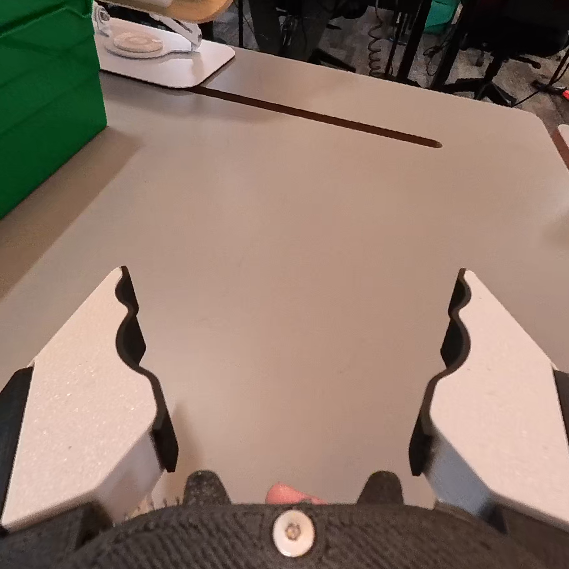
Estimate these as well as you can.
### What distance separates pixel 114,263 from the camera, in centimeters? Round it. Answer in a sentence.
Looking through the camera, pixel 114,263 is about 25 centimeters away.

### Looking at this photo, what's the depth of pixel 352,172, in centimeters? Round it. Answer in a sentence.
The distance from the camera to pixel 352,172 is 36 centimeters.

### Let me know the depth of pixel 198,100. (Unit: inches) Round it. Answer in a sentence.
The distance between the lens and pixel 198,100 is 16 inches.

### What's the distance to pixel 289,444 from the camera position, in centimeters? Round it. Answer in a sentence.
Measured from the camera, pixel 289,444 is 18 centimeters away.

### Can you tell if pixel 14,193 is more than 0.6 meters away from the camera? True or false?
false

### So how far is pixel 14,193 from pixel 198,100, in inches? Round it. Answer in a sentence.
Pixel 14,193 and pixel 198,100 are 9 inches apart.

